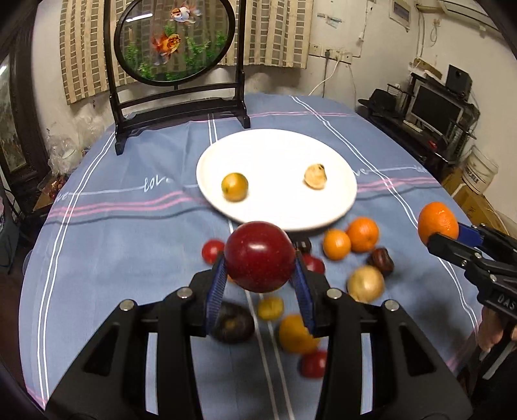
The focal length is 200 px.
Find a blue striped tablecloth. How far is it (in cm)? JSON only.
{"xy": [113, 226], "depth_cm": 23.8}
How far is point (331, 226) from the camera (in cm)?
26.7
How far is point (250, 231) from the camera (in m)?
0.102
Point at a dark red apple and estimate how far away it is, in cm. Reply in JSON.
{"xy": [260, 257], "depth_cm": 9.4}
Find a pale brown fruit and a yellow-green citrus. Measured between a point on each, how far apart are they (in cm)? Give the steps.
Pale brown fruit: at (315, 176), depth: about 29.6 cm
Yellow-green citrus: at (235, 186), depth: about 26.5 cm
Offset in the image plane: about 12.1 cm
Depth offset = 29.6 - 26.5 = 3.1 cm
Total distance = sqrt(offset in the image plane^2 + depth offset^2) = sqrt(12.1^2 + 3.1^2) = 12.5 cm
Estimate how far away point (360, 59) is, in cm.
98.6
